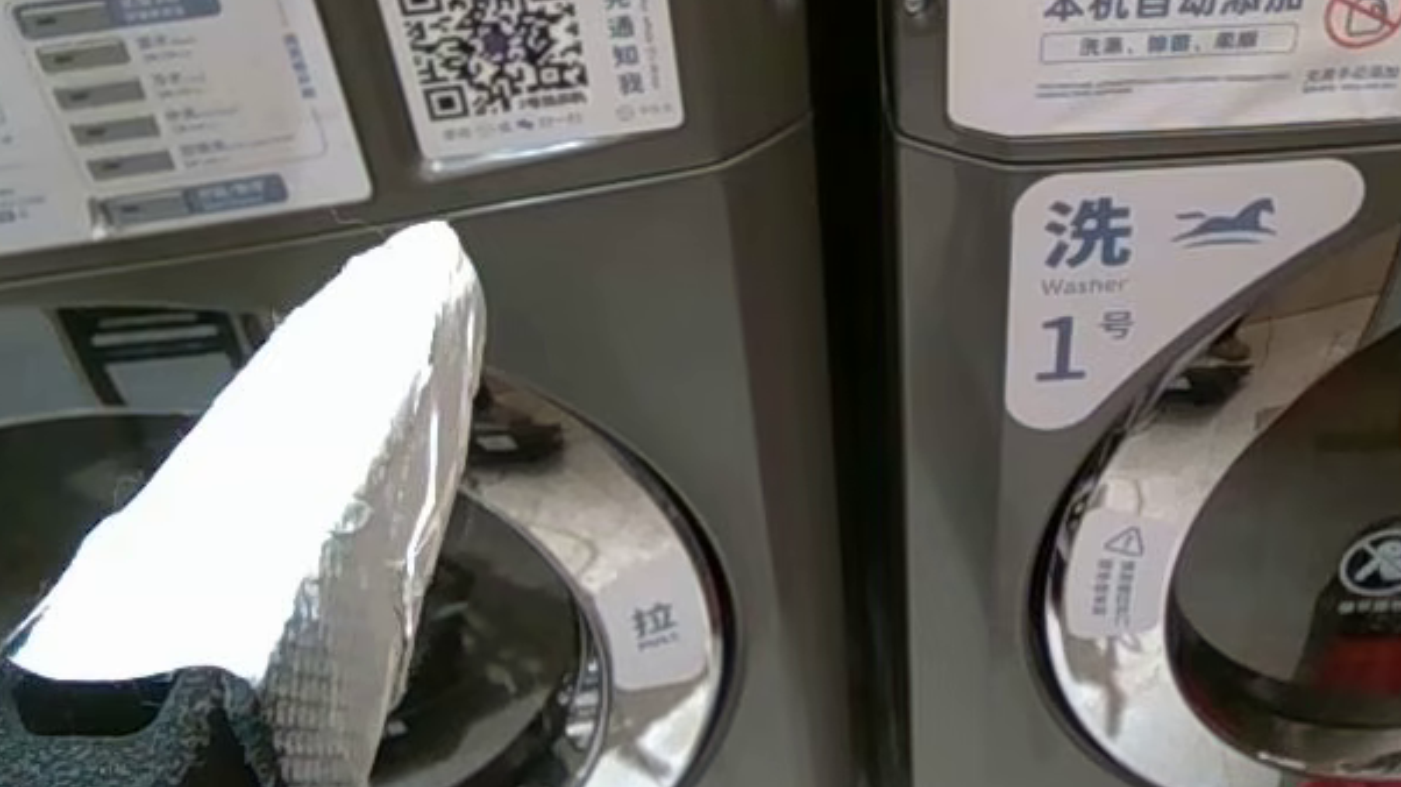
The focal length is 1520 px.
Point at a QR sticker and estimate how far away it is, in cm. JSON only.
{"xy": [527, 22], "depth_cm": 54.8}
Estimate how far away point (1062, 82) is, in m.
0.586
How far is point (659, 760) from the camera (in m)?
0.867
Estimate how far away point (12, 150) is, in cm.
52.6
